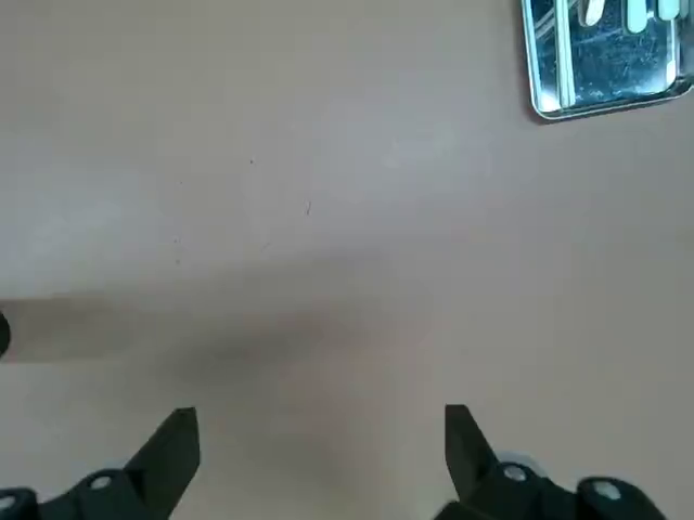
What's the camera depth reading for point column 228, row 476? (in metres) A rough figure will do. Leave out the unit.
0.63
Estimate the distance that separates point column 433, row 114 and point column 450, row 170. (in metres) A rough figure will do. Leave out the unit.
0.08
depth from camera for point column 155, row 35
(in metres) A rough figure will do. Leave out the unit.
0.54
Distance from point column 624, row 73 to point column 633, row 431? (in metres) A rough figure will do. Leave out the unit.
0.50
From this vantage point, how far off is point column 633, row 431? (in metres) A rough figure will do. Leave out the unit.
0.60
